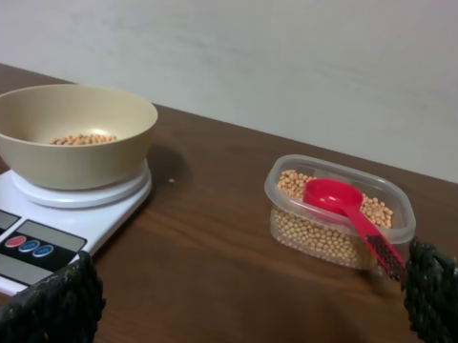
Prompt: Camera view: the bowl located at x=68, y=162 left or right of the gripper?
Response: left

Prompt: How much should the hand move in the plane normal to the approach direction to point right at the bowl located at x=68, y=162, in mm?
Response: left: 160, down: 37

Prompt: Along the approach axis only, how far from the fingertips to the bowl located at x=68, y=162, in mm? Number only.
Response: 181

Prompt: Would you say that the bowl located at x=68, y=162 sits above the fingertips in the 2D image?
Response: yes

